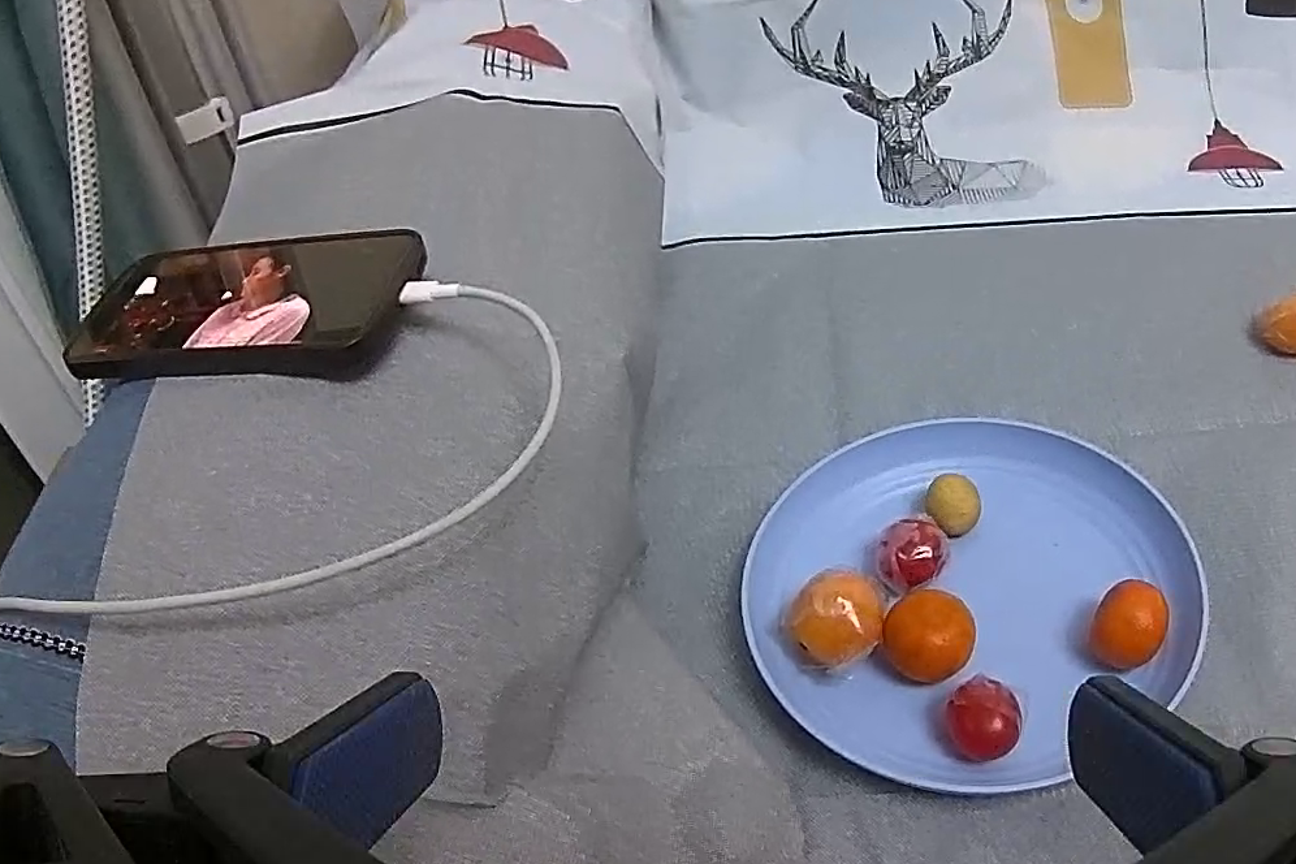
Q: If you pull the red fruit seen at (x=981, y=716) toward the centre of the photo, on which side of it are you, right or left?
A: left
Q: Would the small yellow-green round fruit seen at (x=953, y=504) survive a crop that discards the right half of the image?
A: no
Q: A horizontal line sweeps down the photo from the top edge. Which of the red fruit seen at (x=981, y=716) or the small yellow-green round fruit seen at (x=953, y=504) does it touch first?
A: the small yellow-green round fruit
